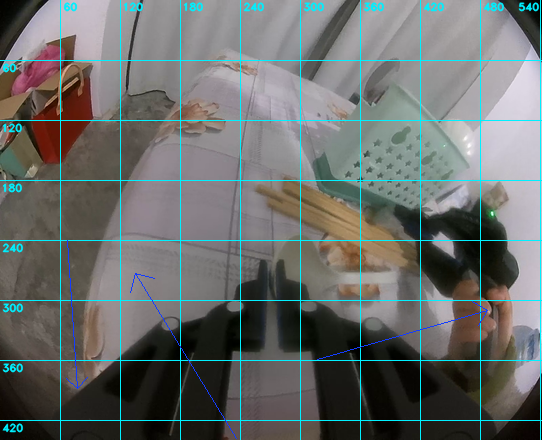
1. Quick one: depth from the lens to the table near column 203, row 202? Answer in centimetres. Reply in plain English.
It's roughly 15.7 cm from the lens.
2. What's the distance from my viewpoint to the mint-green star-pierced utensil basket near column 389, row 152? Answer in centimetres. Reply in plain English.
18.1 cm, roughly.
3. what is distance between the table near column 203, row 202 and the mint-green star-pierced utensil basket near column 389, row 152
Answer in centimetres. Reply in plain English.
That's roughly 18.3 cm.
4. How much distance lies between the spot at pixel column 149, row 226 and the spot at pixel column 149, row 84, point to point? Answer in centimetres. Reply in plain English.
That's roughly 123.4 cm.
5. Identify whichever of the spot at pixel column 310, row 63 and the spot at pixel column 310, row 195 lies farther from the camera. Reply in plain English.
The spot at pixel column 310, row 63, I'd say.
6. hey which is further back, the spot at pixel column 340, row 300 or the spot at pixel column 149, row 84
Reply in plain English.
It's the spot at pixel column 149, row 84.
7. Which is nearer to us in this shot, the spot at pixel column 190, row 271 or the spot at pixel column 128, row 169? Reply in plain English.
It's the spot at pixel column 190, row 271.
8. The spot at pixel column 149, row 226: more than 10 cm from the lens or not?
yes
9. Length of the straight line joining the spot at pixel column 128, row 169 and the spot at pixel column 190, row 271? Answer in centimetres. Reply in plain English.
Just about 74.6 cm.
